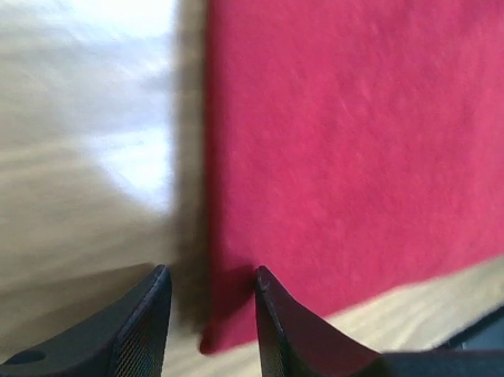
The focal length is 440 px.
**What lateral offset separates the red cloth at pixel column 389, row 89 from the gripper's fingertips, in m?**
Right by 0.074 m.

**In the direction the gripper is pointing, how far off is the red cloth, in m?**
0.078 m.

